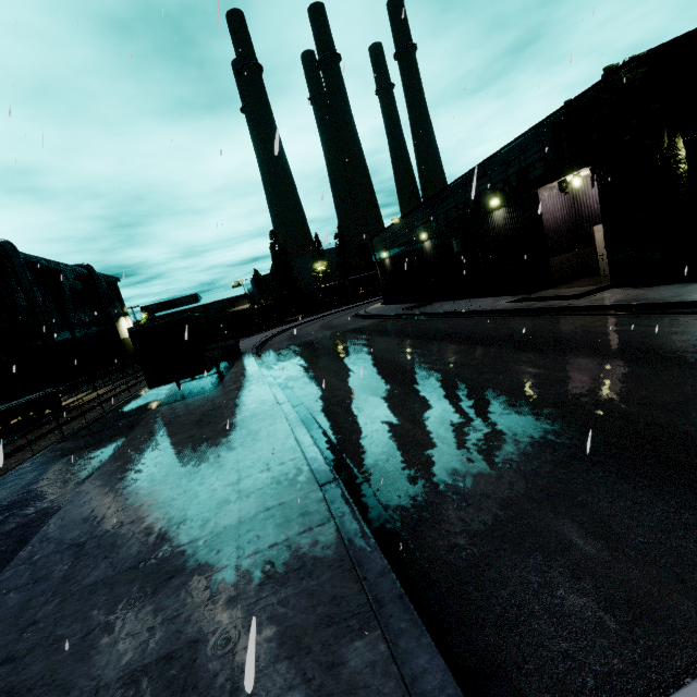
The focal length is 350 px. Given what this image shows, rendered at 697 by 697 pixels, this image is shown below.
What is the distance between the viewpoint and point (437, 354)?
1288 centimetres

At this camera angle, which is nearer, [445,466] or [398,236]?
[445,466]

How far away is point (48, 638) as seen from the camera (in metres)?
3.88

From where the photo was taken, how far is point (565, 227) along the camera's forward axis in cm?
1783

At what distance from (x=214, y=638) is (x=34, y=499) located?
30.3 ft

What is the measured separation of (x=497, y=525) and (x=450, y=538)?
0.57 metres

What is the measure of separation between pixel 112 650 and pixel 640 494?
5.90 m

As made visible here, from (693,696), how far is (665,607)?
2.13 ft

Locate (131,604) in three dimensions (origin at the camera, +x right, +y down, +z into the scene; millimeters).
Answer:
(-2523, 2978, 4047)

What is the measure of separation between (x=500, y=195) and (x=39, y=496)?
23.4 meters

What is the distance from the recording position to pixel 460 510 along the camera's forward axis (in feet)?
14.9

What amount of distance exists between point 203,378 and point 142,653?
19.2 m

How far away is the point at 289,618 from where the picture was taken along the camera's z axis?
10.9ft

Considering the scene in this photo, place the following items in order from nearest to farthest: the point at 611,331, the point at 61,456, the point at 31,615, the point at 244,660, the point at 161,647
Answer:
the point at 244,660 → the point at 161,647 → the point at 31,615 → the point at 611,331 → the point at 61,456

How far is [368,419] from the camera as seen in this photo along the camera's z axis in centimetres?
841

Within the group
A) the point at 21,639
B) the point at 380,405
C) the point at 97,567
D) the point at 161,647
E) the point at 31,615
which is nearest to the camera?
the point at 161,647

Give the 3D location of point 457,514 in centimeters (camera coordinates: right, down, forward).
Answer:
(140, 213, 447)

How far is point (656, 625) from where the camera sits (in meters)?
2.71

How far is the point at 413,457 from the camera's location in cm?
612

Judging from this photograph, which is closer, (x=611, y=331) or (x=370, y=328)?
(x=611, y=331)

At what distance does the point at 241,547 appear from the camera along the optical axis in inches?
179

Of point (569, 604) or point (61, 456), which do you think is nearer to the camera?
point (569, 604)

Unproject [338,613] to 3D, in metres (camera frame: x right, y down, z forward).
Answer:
(-0.10, 2.46, 3.23)
